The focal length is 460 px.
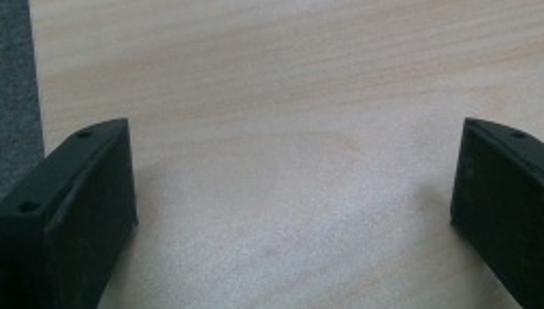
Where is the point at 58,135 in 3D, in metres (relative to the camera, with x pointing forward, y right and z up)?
(0.112, -0.053, 0.005)

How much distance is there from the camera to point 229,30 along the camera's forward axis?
5.06 inches

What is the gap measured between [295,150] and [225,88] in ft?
0.082

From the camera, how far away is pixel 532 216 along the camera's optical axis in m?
0.074

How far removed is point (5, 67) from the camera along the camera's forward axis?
886mm

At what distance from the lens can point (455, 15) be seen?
0.441 feet

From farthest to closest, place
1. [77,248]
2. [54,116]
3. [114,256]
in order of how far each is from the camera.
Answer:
[54,116], [114,256], [77,248]

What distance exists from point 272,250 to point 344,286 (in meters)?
0.017

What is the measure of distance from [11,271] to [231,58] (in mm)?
79

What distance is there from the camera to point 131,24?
0.420 feet

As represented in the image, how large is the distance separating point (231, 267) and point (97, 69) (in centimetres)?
6.4

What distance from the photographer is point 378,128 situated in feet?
0.384

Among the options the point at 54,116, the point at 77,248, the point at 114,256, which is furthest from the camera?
the point at 54,116

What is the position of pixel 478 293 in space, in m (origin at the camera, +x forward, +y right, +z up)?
(0.101, 0.043, -0.029)

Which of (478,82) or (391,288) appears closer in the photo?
(391,288)

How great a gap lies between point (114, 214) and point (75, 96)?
4.9 cm

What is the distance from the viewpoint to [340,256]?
0.103 m

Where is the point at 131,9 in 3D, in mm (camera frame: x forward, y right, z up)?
(130, -41, 42)

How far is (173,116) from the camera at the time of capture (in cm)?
11.6

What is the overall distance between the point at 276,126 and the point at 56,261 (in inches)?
2.55

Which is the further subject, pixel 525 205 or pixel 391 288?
pixel 391 288

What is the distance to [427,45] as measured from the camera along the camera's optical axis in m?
0.129
